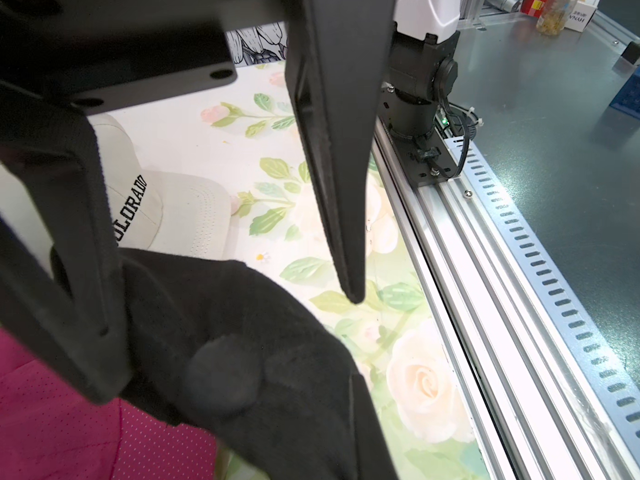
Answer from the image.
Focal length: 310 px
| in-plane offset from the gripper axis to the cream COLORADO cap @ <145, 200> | left 215 mm and down 49 mm |
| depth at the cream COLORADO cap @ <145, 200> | 328 mm |
